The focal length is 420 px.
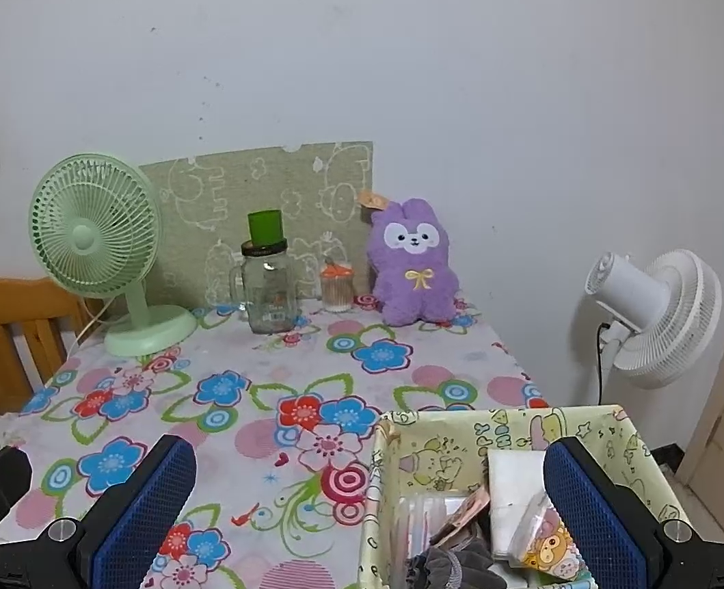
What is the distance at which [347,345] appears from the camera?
60.6 centimetres

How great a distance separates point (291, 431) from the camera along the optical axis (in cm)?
42.9

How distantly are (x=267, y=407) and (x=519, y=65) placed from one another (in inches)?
28.44

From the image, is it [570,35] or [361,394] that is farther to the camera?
[570,35]

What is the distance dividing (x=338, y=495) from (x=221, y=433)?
0.525ft

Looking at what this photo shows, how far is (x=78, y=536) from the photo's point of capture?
5.9 centimetres

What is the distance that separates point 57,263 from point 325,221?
1.507 feet

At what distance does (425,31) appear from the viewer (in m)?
0.641

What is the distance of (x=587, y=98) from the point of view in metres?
0.695

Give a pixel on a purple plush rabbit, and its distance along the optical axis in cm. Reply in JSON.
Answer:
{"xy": [415, 265], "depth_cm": 65.7}

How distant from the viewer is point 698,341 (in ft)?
1.804

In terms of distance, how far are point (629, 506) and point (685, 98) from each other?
3.485 feet

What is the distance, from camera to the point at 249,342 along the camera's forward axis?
631 millimetres

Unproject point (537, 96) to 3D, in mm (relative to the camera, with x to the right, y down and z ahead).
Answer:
(331, -383, 692)

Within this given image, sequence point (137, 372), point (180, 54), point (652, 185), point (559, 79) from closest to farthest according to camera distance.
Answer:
point (137, 372) → point (180, 54) → point (559, 79) → point (652, 185)

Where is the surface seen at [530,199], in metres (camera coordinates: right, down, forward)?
(0.327, -0.188, 0.762)

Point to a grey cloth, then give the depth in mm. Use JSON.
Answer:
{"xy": [451, 570], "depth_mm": 197}

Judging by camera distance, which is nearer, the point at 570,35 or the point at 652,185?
the point at 570,35

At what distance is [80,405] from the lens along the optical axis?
0.469m
